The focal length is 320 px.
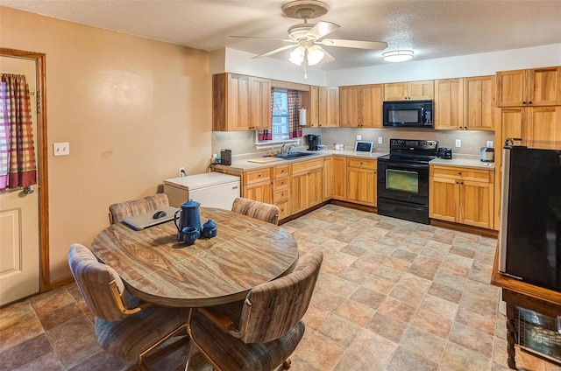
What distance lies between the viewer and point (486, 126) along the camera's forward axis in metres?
4.46

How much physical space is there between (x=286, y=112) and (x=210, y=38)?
2.24 meters

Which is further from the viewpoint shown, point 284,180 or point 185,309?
point 284,180

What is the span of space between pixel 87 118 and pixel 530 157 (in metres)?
3.57

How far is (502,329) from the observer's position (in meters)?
2.40

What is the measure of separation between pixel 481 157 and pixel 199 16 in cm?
411

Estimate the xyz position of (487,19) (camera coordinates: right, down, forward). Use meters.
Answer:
(1.92, -1.54, 3.01)

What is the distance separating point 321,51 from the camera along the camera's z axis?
8.80ft

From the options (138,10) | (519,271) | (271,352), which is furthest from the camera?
(138,10)

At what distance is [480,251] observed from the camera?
3.85 metres

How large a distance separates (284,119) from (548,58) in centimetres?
366

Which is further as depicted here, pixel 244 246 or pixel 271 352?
pixel 244 246

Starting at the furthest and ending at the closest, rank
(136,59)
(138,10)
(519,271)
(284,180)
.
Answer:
(284,180), (136,59), (138,10), (519,271)

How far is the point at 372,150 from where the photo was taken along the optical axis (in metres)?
5.81

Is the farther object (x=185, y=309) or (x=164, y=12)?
(x=164, y=12)

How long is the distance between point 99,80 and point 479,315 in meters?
4.02

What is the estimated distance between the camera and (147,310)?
184 cm

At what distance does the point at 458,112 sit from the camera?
15.3 ft

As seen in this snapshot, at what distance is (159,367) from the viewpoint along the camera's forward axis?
2.05m

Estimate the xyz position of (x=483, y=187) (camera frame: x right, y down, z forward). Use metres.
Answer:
(2.65, 0.03, 4.24)

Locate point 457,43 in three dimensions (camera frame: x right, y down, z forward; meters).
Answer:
(2.11, -1.70, 3.88)

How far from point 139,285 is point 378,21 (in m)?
2.91

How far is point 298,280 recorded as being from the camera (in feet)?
4.62
